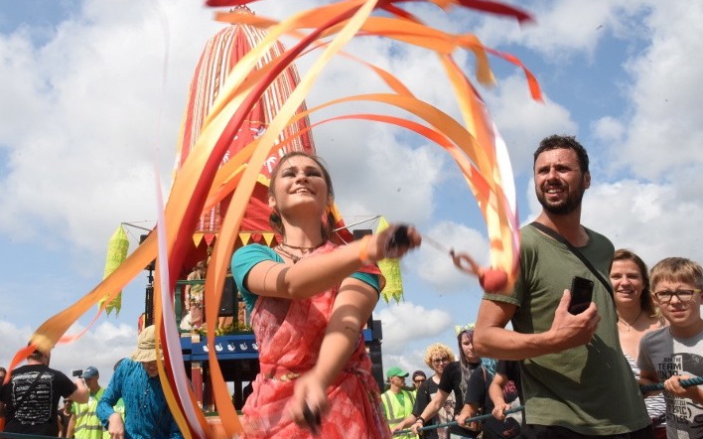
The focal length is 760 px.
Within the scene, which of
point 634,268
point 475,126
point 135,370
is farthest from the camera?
point 135,370

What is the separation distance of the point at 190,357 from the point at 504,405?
671 centimetres

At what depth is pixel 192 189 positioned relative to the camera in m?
2.32

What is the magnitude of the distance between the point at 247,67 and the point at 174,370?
1020mm

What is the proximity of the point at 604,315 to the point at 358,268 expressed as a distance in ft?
4.15

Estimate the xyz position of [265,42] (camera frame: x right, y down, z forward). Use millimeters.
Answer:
(-288, -594, 2537)

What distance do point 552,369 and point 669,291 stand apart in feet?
3.23

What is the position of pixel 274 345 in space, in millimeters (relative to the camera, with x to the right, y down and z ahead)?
(-234, 381, 2316)

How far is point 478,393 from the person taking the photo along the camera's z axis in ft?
21.4

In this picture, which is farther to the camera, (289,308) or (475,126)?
(475,126)

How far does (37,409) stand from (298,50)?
17.4 ft

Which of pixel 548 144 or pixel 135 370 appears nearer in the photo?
pixel 548 144

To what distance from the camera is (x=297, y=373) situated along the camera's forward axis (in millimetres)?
2285

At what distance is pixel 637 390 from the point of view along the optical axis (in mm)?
2969

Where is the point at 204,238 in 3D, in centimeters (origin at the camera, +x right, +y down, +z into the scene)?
(-251, 33, 1292)

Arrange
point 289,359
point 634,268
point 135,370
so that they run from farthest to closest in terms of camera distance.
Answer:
point 135,370 > point 634,268 > point 289,359

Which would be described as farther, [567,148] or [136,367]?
[136,367]

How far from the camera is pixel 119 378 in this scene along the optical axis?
5.73 m

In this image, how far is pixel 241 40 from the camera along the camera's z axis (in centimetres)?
1459

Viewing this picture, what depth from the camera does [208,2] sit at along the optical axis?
8.77 feet

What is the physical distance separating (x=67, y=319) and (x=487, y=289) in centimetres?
124

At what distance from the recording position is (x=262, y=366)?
2.36 meters

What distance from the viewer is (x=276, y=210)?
2.72 meters
